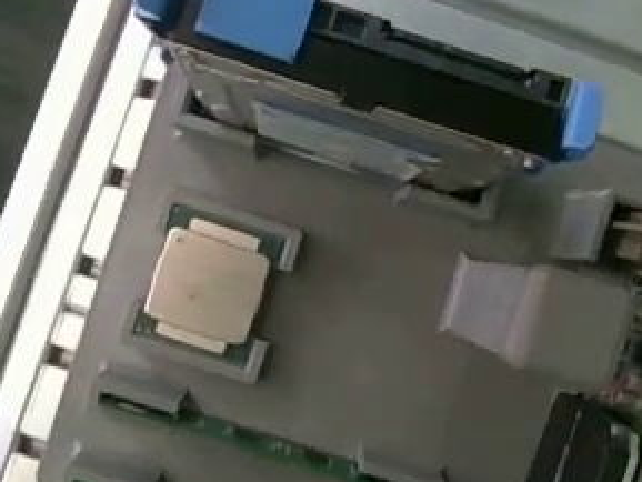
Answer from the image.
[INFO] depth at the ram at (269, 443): 352 millimeters
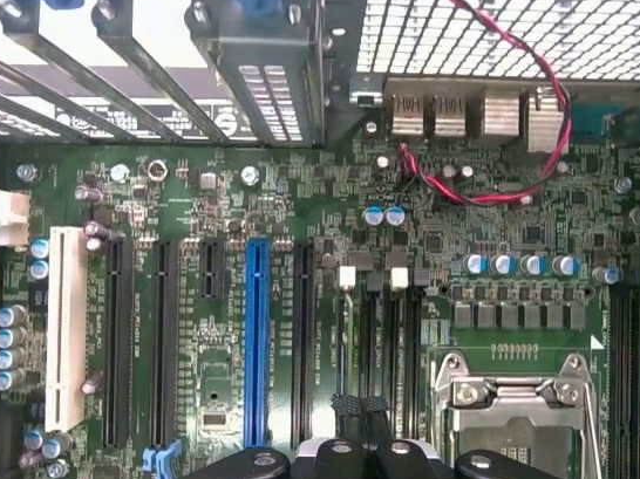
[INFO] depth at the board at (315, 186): 210 millimeters
